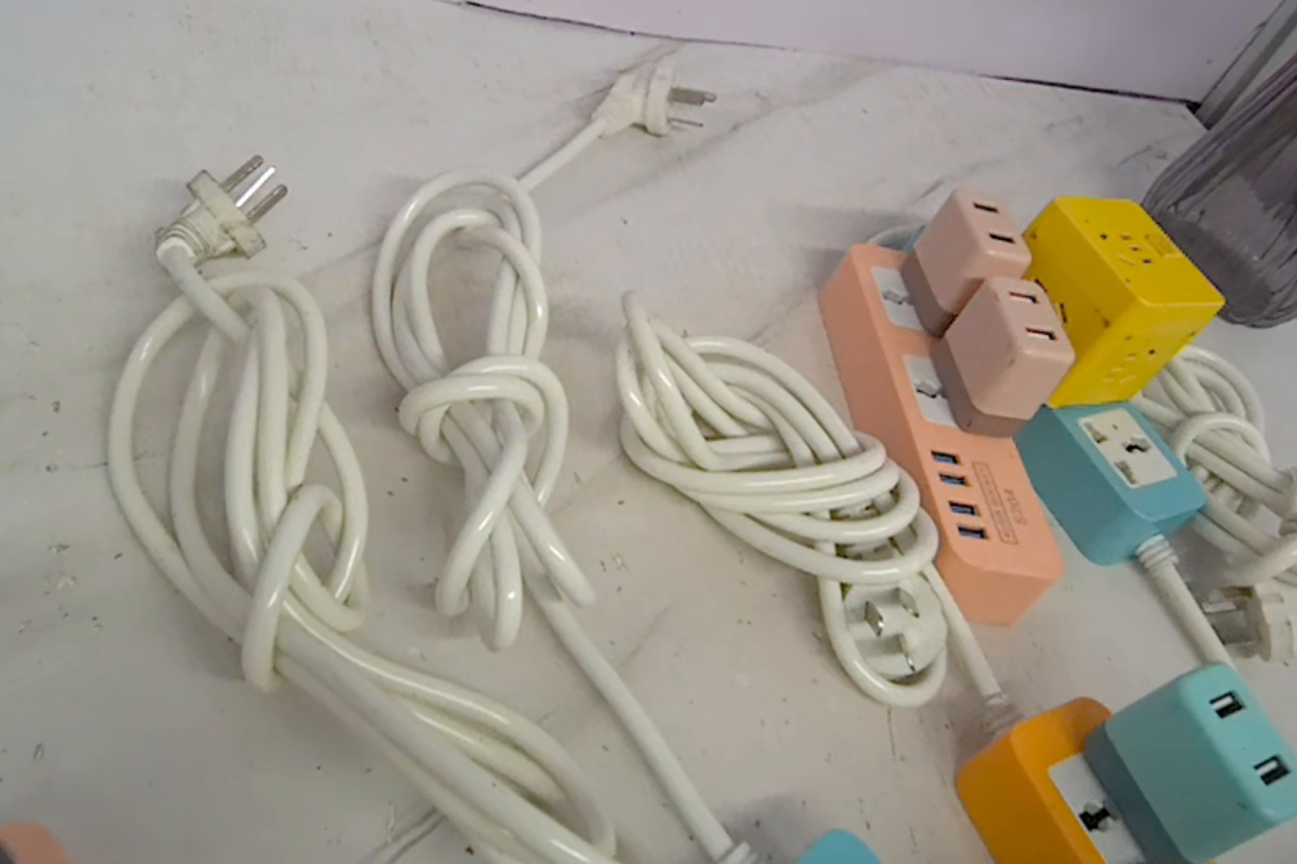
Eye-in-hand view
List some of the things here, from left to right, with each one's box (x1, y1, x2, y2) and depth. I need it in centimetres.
orange power strip: [820, 245, 1063, 626]; 39.5 cm
pink plug adapter: [902, 189, 1029, 333]; 45.0 cm
pink plug adapter: [936, 279, 1075, 438]; 41.1 cm
blue power strip: [1016, 403, 1206, 565]; 44.2 cm
yellow cube socket: [1027, 198, 1223, 407]; 43.1 cm

